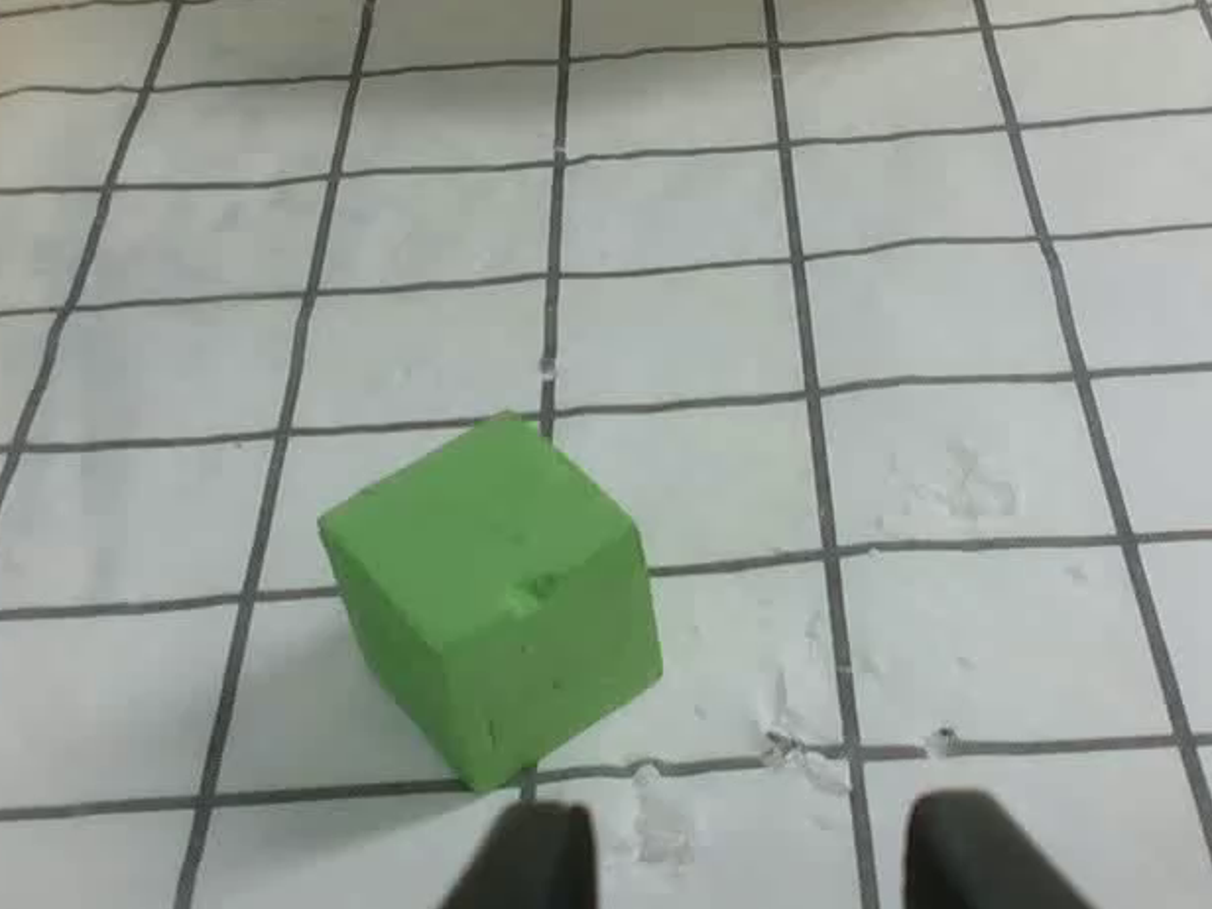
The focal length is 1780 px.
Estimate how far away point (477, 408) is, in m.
0.303
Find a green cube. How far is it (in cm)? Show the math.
Pixel: (496, 593)
Endpoints: (409, 462), (593, 727)
Apparent size = sqrt((593 - 409)^2 + (727 - 462)^2) = 323 px
Physical size ≈ 4.5 cm
Depth = focal length * physical size / apparent size = 1780 * 4.5 / 323 = 24.8 cm
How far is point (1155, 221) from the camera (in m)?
0.323
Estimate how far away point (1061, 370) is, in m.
0.297
